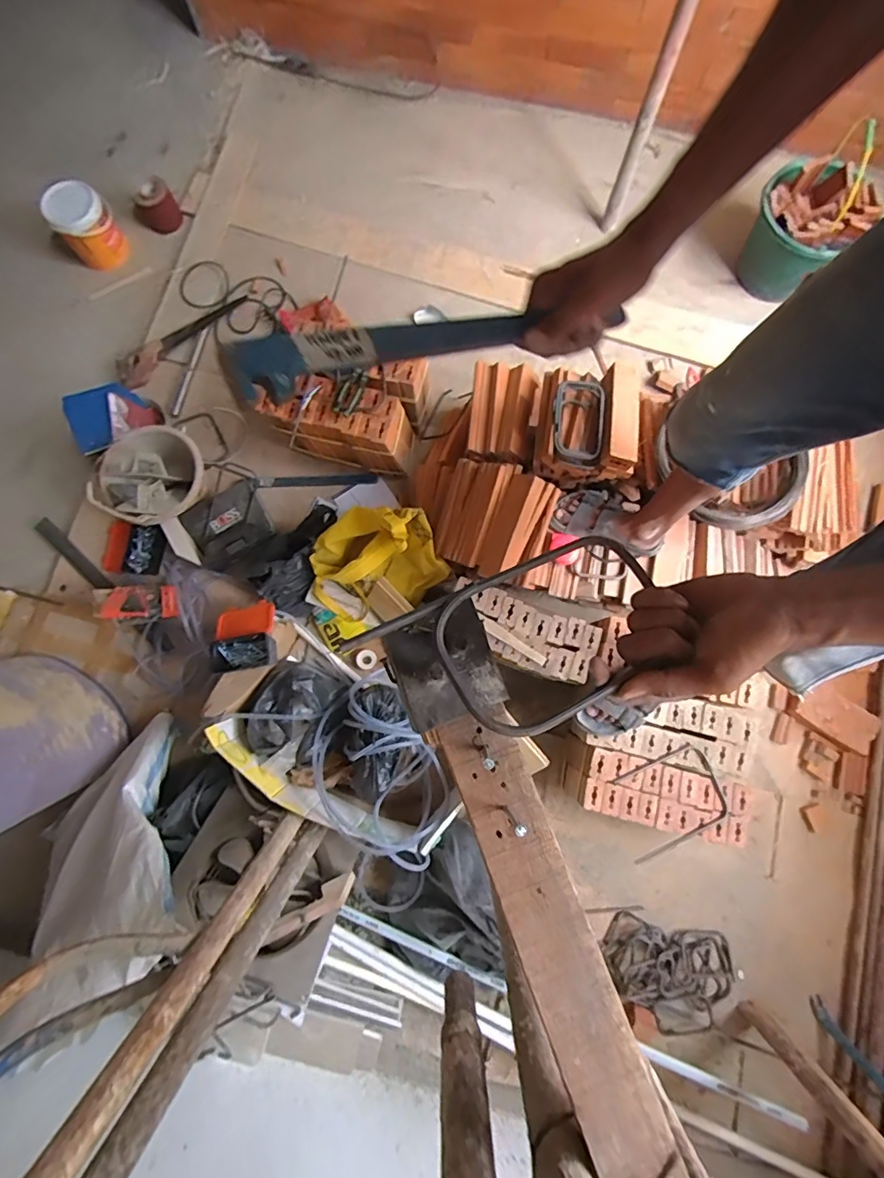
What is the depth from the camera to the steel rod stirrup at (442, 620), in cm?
34.9
